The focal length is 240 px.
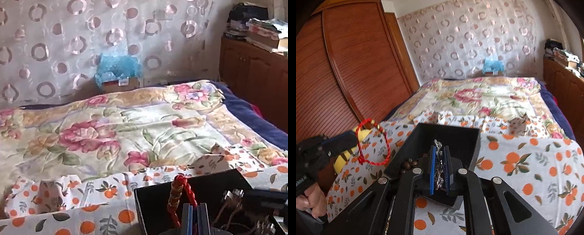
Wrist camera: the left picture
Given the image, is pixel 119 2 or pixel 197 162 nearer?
pixel 197 162

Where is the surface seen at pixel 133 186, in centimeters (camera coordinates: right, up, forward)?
(-3.6, -20.9, 72.1)

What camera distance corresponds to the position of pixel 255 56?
1743 mm

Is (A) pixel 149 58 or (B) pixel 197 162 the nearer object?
(B) pixel 197 162

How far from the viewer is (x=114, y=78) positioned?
193.6cm

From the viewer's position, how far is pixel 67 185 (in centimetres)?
66.7

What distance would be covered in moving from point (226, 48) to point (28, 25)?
173.9 cm

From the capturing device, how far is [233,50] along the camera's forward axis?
2.022m

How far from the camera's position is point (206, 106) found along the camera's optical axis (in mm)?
1258

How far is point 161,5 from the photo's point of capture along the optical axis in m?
1.894

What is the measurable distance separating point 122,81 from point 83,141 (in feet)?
3.156

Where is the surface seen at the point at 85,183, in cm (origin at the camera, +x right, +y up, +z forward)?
(-18.2, -18.8, 69.2)

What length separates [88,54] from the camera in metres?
1.941

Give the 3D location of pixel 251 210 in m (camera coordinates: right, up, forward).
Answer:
(0.088, -0.077, 0.176)

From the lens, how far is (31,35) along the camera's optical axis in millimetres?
1718

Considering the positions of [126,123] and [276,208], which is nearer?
[276,208]

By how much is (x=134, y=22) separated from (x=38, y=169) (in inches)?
58.58

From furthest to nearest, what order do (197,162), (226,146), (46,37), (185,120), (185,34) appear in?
(185,34) > (46,37) > (185,120) > (226,146) > (197,162)

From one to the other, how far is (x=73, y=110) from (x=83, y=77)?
794mm

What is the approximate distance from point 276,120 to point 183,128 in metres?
0.974

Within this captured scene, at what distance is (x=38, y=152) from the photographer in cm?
96.2

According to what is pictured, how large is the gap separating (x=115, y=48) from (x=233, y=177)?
1885mm

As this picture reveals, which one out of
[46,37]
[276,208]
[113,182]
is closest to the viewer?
[276,208]
